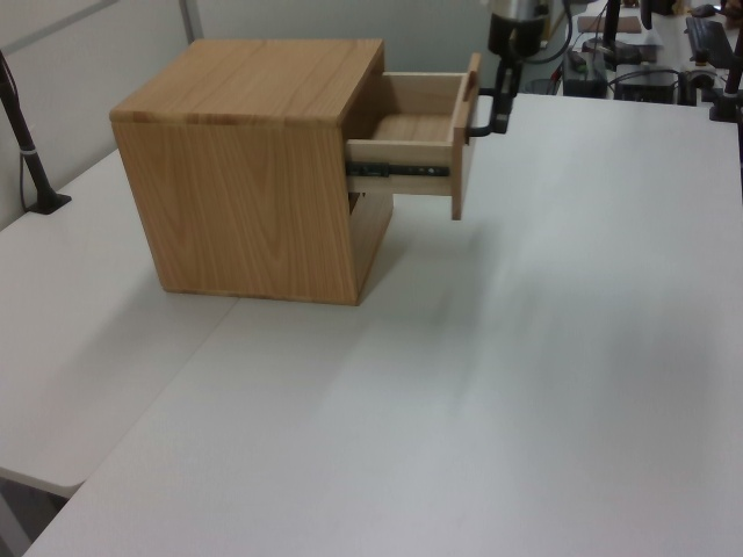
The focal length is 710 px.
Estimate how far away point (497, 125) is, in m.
1.085
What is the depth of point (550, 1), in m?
0.959
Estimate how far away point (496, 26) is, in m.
0.984
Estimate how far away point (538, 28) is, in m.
0.977
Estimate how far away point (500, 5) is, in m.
0.956
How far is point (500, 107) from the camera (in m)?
1.048
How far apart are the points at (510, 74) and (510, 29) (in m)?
0.063
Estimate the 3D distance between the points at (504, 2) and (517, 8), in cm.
1.9
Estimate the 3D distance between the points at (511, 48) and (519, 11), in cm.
5.3
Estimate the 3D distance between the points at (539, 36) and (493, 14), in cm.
7.2
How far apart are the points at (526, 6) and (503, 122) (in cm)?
18.4
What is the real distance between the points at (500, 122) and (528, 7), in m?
0.184
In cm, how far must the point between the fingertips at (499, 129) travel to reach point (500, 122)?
2.4
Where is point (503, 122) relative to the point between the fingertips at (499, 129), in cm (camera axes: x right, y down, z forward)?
0.1, -0.6, -2.4
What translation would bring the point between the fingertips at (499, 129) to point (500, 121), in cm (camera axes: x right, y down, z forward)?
-0.3, -0.7, -2.4
